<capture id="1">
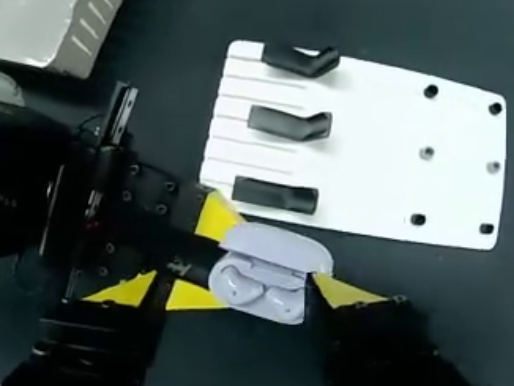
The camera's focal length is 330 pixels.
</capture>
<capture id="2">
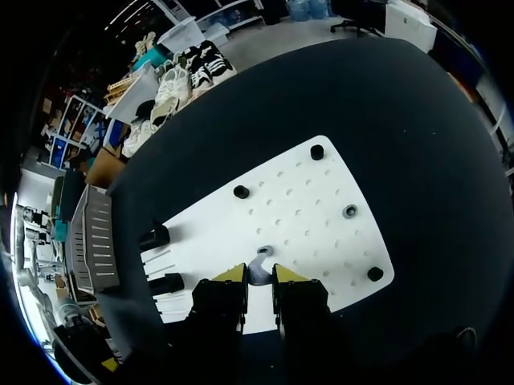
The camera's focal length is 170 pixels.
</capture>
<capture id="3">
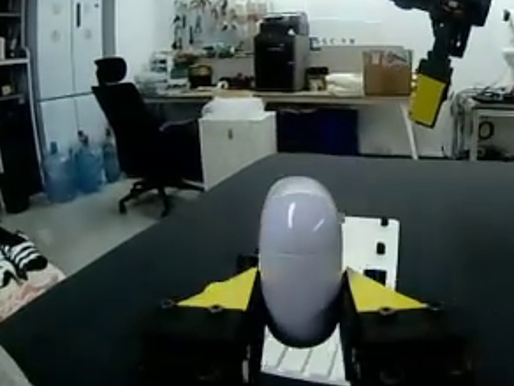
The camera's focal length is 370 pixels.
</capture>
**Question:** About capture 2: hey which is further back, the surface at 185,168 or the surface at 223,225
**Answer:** the surface at 185,168

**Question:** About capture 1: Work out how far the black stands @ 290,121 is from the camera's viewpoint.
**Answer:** approximately 10.6 inches

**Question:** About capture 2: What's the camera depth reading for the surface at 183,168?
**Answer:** approximately 8.5 inches

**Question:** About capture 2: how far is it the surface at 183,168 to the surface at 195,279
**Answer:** approximately 5.8 inches

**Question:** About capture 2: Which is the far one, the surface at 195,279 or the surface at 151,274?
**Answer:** the surface at 151,274

